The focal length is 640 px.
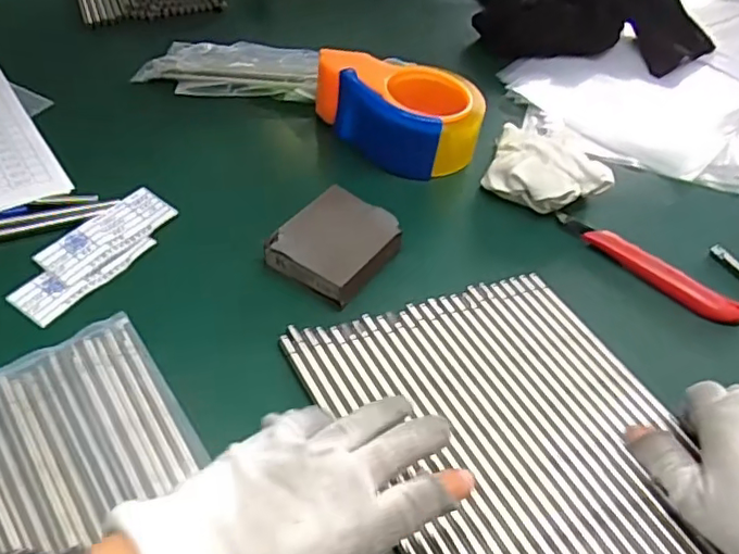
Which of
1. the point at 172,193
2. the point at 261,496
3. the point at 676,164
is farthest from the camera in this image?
the point at 676,164

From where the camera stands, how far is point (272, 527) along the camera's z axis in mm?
245

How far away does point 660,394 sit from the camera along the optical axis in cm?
43.2

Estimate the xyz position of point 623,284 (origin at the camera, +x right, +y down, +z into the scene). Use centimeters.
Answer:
(18.7, 0.5, 46.9)

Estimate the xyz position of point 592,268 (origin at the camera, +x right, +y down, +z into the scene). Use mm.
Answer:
(168, -6, 479)

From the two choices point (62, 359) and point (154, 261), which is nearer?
point (62, 359)

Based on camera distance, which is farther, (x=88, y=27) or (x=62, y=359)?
(x=88, y=27)

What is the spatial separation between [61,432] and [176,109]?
1.049 ft

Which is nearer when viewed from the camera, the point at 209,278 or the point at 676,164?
the point at 209,278

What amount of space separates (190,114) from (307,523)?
1.393 feet

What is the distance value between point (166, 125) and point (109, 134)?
48mm

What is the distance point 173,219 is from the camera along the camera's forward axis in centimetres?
48.3

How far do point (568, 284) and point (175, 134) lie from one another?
1.153 feet

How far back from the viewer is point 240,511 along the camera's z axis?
250 millimetres

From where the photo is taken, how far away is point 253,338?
41.5cm

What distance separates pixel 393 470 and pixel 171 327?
0.196 metres

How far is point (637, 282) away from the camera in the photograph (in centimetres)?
46.8

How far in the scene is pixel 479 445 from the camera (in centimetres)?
37.6

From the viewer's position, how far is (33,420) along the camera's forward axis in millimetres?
364

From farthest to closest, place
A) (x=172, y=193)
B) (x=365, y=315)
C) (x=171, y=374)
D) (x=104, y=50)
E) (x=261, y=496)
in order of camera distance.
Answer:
(x=104, y=50) > (x=172, y=193) > (x=365, y=315) > (x=171, y=374) > (x=261, y=496)

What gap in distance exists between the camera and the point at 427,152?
1.702 ft

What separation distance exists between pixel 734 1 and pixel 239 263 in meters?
0.720

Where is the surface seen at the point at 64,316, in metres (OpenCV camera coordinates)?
(-0.203, 0.026, 0.423)
